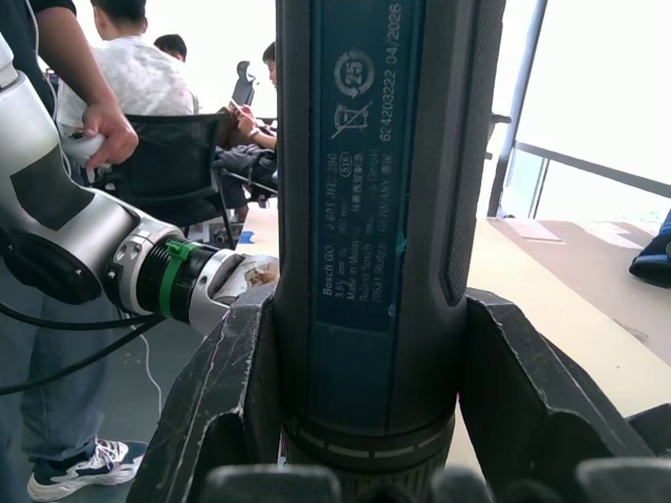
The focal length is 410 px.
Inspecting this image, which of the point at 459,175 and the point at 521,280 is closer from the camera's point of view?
the point at 459,175

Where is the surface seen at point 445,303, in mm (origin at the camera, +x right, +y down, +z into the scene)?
(18, 9, 71)

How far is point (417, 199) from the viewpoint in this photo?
2.46 inches

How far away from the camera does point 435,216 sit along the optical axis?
0.064 m

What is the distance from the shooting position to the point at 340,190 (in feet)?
0.210

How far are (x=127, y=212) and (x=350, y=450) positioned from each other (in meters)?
0.253

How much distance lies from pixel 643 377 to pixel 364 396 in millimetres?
358

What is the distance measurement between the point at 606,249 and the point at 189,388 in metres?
0.697

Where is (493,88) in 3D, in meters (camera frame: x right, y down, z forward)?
(0.023, -0.024, 0.062)

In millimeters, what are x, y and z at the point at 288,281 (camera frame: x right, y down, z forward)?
(-9, 6, 72)

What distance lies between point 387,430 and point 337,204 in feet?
0.139

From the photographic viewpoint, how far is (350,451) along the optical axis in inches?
3.05

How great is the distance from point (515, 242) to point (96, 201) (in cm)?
54.8

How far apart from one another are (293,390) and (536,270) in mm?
510

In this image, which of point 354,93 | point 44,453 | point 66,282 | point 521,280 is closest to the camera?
point 354,93

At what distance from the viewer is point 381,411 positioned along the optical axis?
0.245 feet

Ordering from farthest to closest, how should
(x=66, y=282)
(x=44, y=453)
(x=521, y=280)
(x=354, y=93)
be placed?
1. (x=44, y=453)
2. (x=521, y=280)
3. (x=66, y=282)
4. (x=354, y=93)

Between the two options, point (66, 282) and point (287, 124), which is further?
point (66, 282)

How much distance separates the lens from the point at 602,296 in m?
0.466

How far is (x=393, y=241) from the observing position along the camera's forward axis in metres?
0.064

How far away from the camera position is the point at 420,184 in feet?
0.204

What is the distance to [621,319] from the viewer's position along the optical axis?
0.418 m

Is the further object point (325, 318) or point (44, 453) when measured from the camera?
point (44, 453)
